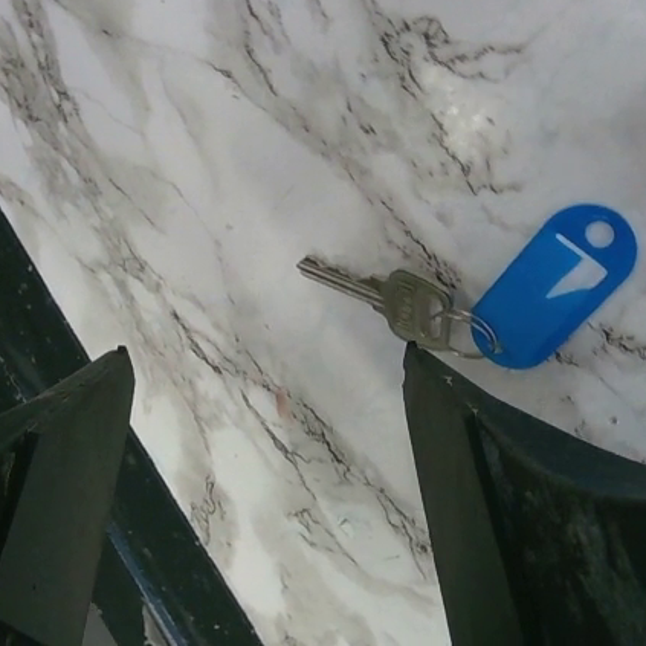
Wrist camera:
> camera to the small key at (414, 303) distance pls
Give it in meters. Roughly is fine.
0.17 m
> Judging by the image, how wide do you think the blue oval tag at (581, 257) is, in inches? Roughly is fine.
1 in
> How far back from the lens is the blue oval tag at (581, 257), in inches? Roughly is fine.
6 in
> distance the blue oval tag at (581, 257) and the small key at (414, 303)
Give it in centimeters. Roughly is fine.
5 cm
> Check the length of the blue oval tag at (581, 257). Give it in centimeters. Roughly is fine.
5 cm
